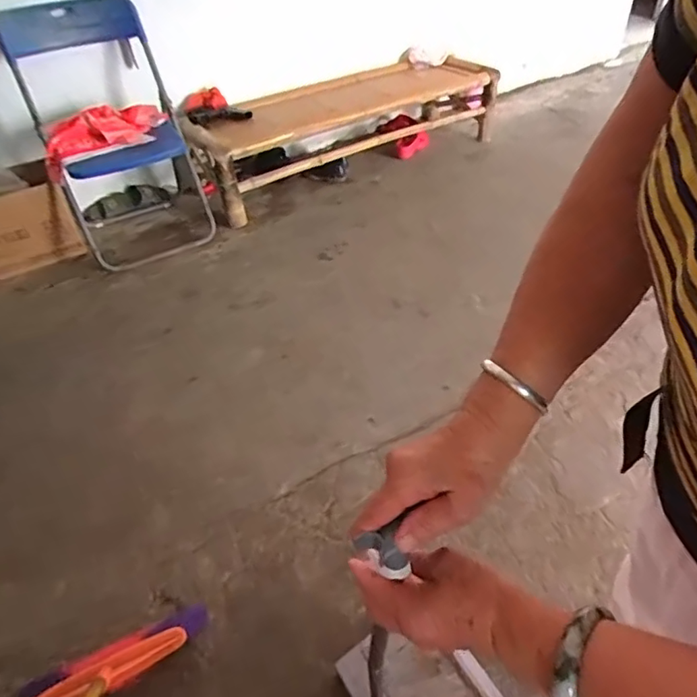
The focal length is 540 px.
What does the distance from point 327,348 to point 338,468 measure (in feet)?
1.434

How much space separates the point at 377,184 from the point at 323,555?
5.714 feet

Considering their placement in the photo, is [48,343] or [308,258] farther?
[308,258]

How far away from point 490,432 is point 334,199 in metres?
2.021

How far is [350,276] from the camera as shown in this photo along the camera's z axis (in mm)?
1884

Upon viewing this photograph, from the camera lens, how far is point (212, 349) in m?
1.540

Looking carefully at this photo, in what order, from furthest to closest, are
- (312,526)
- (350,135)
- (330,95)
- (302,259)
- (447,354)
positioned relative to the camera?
1. (350,135)
2. (330,95)
3. (302,259)
4. (447,354)
5. (312,526)

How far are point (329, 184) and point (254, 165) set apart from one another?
15.75 inches

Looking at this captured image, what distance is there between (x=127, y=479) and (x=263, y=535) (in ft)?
1.134

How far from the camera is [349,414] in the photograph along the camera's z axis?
1.439 metres

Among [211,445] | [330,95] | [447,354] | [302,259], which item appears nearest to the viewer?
[211,445]

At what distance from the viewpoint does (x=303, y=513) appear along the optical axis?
1200mm

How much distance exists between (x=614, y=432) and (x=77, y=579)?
1241mm

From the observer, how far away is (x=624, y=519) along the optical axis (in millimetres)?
1207

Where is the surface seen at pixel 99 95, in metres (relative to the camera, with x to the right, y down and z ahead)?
(-0.807, -0.820, 1.735)

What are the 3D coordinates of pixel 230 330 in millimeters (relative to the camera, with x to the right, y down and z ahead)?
(-355, -54, 1606)

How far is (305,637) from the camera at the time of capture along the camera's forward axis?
1.019 meters

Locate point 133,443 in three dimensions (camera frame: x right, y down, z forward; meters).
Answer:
(-0.519, 0.230, 1.290)

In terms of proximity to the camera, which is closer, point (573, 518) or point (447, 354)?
point (573, 518)

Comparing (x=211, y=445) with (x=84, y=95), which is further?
(x=84, y=95)

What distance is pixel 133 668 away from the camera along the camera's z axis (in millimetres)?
901

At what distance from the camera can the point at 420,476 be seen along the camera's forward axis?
0.369m

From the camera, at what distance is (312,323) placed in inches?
65.92
